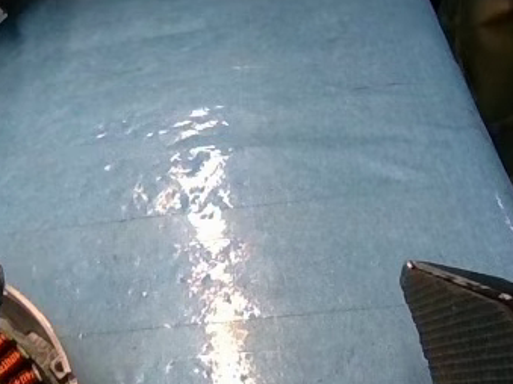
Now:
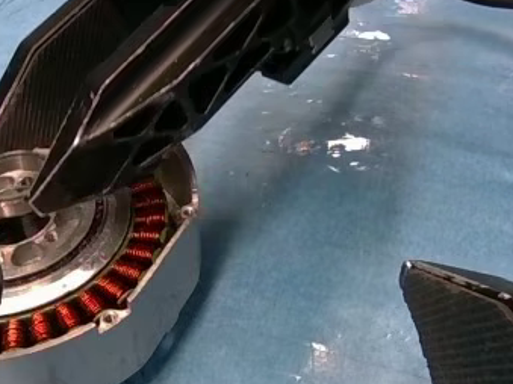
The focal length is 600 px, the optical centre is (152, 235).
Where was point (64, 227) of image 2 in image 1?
out of view
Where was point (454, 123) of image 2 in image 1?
[301, 118]
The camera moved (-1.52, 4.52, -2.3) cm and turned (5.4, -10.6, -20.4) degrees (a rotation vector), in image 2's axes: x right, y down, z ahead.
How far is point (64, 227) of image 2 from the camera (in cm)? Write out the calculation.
In image 1: out of view, so can't triangulate
Estimated depth: about 14.5 cm
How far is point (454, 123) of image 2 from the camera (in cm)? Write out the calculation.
In image 1: (301, 118)
Lens distortion: small
With the camera's turn undone = (301, 118) rotated by (-5.4, 10.6, 20.4) degrees = (446, 252)
Disparity in y = 252 - 123 = 129 px
Pixels from centre = 252 - 235 = 17 px
Depth = (focal length * move down - pixels from centre * move ahead) / disparity = (600 * 4.52 - 17 * (-2.3)) / 129 = (2712 - (-39.1)) / 129 = 2751.1 / 129 = 21.3 cm
